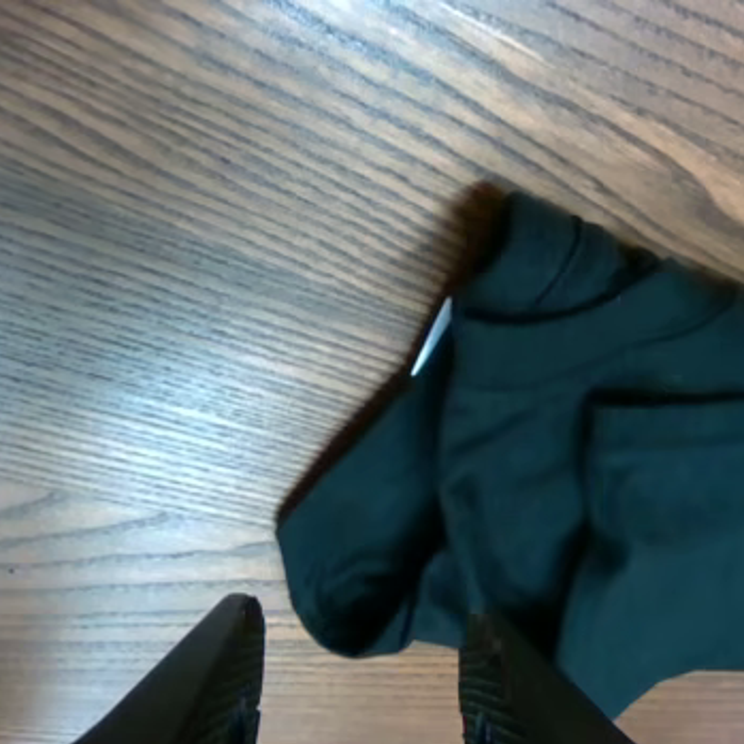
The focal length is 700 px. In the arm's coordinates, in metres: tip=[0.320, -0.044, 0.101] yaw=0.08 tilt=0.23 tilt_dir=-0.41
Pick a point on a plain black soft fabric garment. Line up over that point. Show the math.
Plain black soft fabric garment: at (702, 470)
Where the gripper would land: (280, 294)
Gap right in the image ≈ 0.140 m
Gap up in the image ≈ -0.070 m
Image right, in the arm's axes = (cos(yaw), sin(yaw)) = (cos(0.08), sin(0.08)) = (0.997, 0.080)
Image up, in the arm's axes = (-sin(yaw), cos(yaw)) = (-0.080, 0.997)
Move = gap right × image right + gap up × image up = 0.140 × (0.997, 0.080) + (-0.070) × (-0.080, 0.997) = (0.145, -0.059) m
Target = tip + move = (0.320, -0.044) + (0.145, -0.059) = (0.465, -0.103) m
Distance to move = √(0.145² + (-0.059)²) = 0.157 m
Lined up before the move (within 0.02 m)? 0.157 ≥ 0.02, so no
